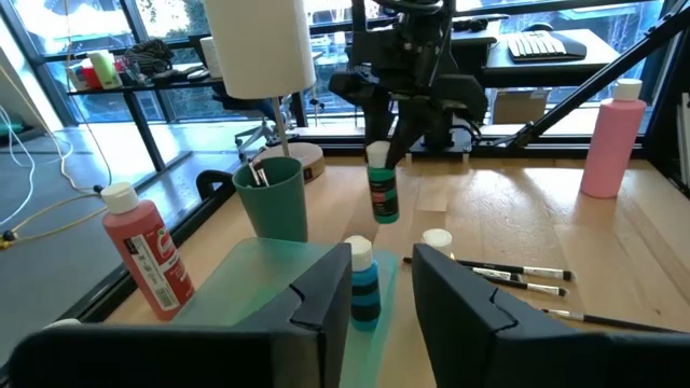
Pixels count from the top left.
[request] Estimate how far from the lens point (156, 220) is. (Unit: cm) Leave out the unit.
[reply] 36
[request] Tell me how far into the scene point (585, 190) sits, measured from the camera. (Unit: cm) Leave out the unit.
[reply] 52
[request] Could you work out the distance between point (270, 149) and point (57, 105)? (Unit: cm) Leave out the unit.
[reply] 469
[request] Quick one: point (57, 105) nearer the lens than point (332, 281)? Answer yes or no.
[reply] no
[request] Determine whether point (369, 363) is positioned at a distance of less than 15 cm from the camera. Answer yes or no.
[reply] no
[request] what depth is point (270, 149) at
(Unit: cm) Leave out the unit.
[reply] 74
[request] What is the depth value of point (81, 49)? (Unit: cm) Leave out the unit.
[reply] 367
